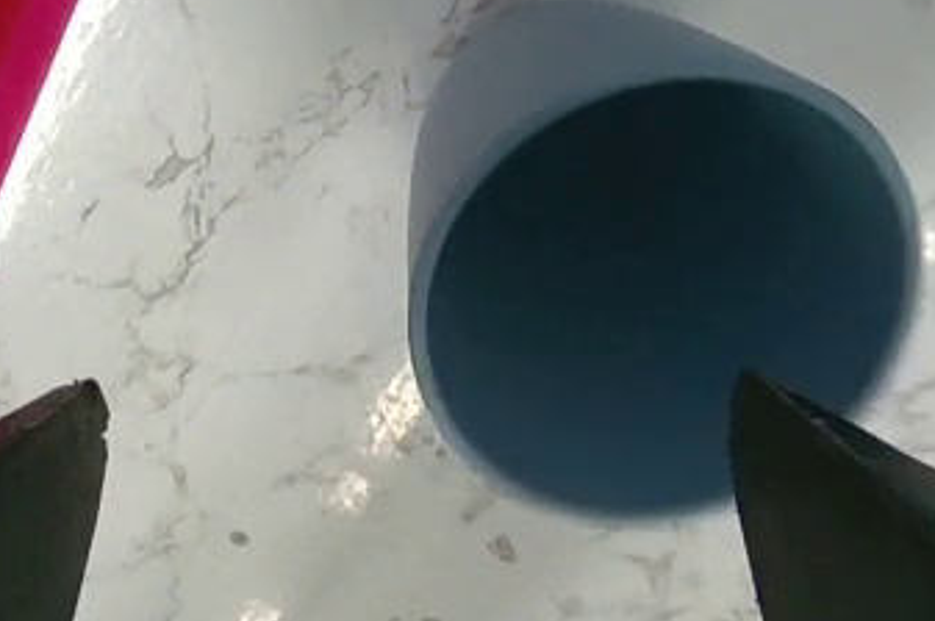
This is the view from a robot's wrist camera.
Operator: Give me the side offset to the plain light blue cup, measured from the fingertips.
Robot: Right 2.1 inches.
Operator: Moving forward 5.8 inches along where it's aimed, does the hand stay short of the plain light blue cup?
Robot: No.
